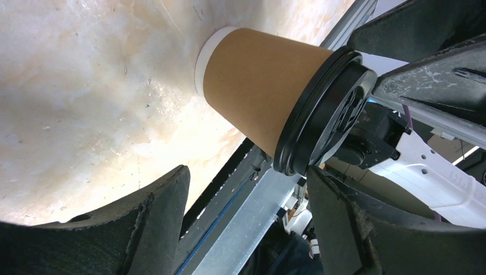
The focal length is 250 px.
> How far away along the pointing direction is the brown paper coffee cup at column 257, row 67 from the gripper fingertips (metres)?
0.047 metres
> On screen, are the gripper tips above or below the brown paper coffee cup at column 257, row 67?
Below
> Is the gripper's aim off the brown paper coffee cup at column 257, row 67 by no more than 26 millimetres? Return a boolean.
False
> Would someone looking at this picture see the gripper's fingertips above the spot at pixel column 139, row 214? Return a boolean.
True
